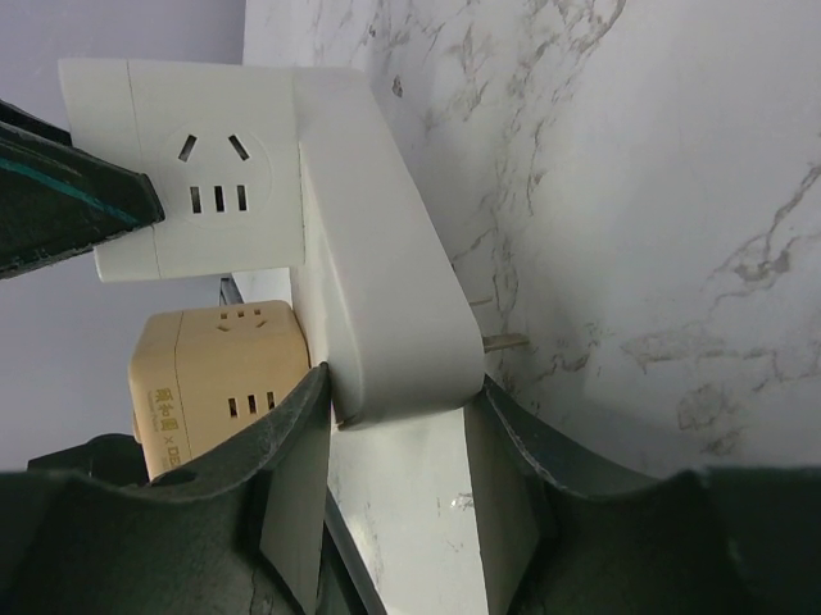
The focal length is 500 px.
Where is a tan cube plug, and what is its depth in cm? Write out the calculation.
Location: (212, 368)
Endpoints: (133, 407), (297, 325)
Span in pixels = √((297 − 133)² + (407 − 325)²) = 183 px
True span ≈ 5.9 cm
Depth = focal length × true span ÷ span in pixels = 500 × 5.9 ÷ 183 = 16.1 cm
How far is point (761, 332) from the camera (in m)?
0.086
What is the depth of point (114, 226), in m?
0.128
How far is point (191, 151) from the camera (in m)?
0.137
